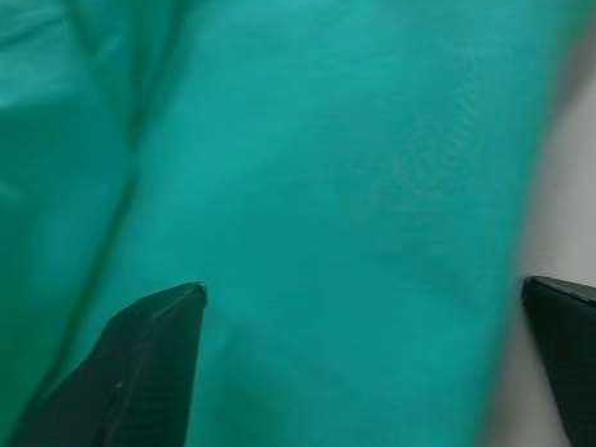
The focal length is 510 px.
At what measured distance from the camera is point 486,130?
10.6cm

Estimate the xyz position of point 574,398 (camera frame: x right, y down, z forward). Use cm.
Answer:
(4.6, 2.9, 8.1)

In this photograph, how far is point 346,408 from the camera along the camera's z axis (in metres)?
0.09

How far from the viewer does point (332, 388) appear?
96 mm

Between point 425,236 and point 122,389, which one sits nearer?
point 122,389

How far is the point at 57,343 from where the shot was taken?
0.355ft

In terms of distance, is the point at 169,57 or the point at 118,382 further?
the point at 169,57

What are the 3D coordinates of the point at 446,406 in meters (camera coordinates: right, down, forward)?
(0.027, 0.033, 0.089)

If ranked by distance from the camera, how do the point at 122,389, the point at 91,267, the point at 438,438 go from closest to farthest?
the point at 122,389 → the point at 438,438 → the point at 91,267

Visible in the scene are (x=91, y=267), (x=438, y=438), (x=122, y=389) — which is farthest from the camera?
(x=91, y=267)

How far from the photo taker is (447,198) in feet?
0.34

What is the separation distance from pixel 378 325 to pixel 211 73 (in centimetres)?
8.6

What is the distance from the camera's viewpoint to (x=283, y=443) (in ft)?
0.30

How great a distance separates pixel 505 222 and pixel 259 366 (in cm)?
5.7

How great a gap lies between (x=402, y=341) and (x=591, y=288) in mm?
34

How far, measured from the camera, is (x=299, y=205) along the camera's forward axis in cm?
11.5

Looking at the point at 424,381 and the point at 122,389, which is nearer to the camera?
the point at 122,389

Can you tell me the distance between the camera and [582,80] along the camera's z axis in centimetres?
11.7

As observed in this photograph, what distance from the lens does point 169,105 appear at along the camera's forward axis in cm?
14.3

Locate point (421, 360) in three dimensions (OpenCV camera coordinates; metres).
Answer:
(0.023, 0.026, 0.093)

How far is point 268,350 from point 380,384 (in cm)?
2.3
